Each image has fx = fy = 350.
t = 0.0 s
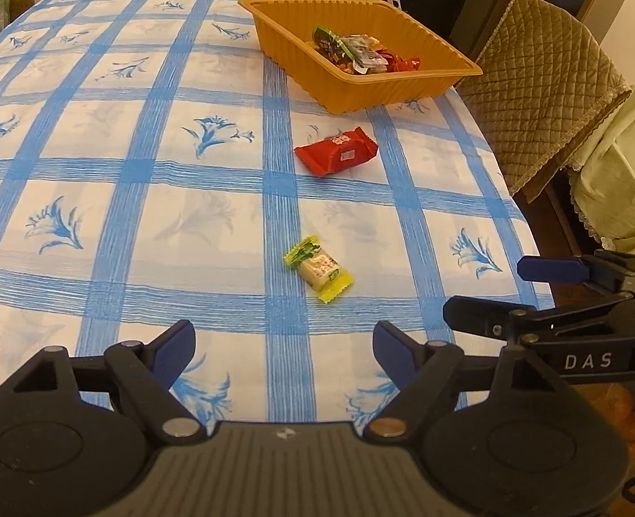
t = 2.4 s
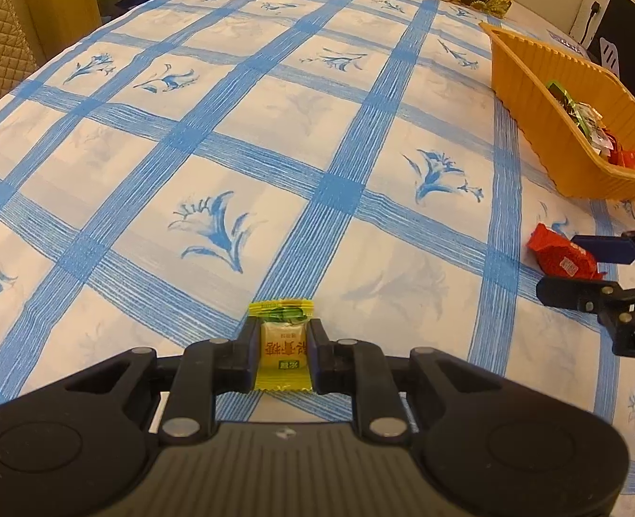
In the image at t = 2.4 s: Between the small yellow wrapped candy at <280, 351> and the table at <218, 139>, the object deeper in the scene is the table.
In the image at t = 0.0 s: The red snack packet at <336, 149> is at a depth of 29 centimetres.
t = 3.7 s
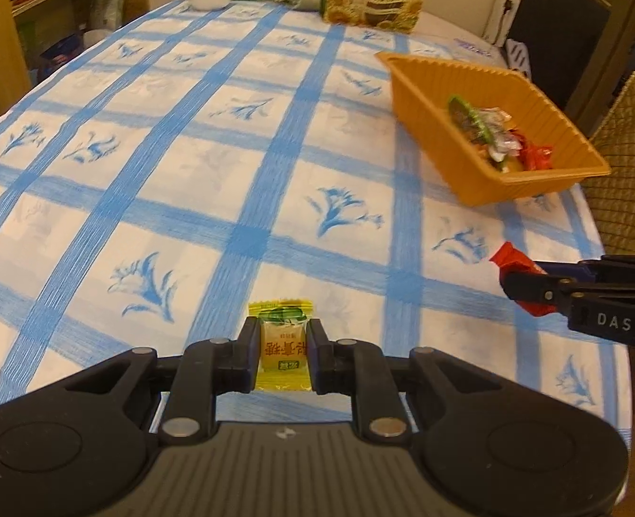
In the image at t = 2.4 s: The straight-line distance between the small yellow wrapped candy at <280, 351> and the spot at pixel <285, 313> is 2 centimetres.
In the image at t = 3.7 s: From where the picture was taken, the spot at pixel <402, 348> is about 23 centimetres away.
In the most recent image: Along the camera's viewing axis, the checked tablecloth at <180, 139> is 31 centimetres out.
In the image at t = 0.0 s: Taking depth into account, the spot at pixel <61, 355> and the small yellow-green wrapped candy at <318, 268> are 18 centimetres apart.
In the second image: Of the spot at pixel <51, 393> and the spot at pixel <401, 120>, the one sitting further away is the spot at pixel <401, 120>.
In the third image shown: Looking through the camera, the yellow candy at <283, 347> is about 15 centimetres away.
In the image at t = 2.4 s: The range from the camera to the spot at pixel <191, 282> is 18 centimetres.
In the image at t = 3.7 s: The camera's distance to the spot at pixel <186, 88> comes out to 36 centimetres.
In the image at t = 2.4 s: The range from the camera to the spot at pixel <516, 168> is 27 centimetres.
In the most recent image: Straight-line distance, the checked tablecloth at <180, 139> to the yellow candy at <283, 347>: 25 centimetres.
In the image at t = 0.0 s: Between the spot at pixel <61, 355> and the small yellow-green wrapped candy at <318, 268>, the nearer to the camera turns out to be the spot at pixel <61, 355>.
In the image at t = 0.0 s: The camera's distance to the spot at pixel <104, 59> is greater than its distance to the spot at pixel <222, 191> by 6 centimetres.
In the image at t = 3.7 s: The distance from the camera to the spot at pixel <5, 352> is 17 centimetres.
